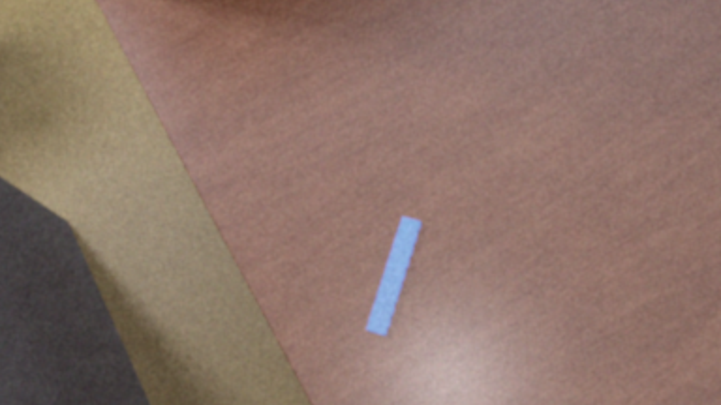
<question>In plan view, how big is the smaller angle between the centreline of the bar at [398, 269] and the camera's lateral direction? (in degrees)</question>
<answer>72</answer>
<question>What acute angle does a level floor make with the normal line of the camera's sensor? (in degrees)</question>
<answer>68</answer>
